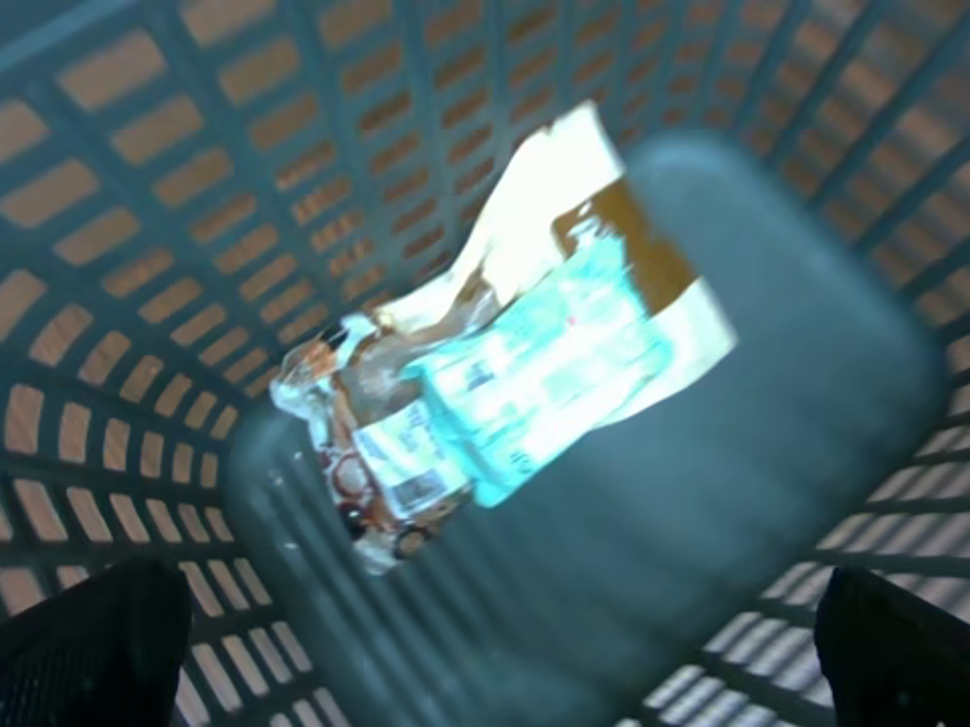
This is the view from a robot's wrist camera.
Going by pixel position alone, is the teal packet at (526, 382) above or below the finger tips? In the photo, the teal packet at (526, 382) is above the finger tips.
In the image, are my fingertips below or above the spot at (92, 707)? In the image, the fingertips are above the spot at (92, 707).
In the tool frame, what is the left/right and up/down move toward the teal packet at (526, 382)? It's 1.5 centimeters right and 7.0 centimeters down in the gripper's frame.
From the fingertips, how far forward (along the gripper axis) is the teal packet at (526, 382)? 20.1 centimeters from the fingertips.
